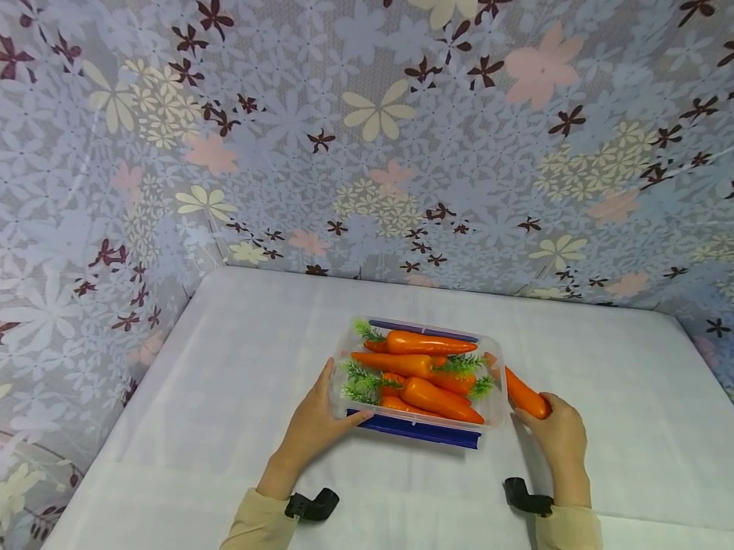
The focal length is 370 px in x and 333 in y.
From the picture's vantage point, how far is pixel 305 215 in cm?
65.0

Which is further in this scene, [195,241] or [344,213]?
[195,241]

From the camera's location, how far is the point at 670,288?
733 mm

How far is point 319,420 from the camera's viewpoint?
0.50m

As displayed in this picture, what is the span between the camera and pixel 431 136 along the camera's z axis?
482 mm

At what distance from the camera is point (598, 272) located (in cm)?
69.0

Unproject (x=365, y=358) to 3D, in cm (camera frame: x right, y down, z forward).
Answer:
(-0.2, 15.6, 62.8)

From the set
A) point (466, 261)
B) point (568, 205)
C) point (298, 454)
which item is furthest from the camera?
point (466, 261)

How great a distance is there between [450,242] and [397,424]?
35.2 centimetres

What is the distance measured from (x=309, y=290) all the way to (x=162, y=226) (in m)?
0.30

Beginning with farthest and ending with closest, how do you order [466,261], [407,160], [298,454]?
[466,261] > [407,160] > [298,454]

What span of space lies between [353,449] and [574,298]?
577mm

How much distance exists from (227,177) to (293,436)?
44.6 centimetres

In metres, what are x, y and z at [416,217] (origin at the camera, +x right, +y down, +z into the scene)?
(0.084, -0.108, 0.622)

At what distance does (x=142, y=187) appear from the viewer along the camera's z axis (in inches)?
20.72

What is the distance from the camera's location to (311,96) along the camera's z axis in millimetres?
457

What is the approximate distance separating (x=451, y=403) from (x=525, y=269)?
31.7 cm

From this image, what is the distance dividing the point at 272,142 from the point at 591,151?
0.45 metres

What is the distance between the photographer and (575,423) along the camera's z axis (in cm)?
51.7

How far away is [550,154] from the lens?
19.67 inches

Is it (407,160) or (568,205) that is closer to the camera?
(407,160)

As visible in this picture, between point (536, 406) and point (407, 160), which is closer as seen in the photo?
point (407, 160)

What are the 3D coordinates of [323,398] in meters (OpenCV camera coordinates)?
(-0.061, 0.193, 0.520)
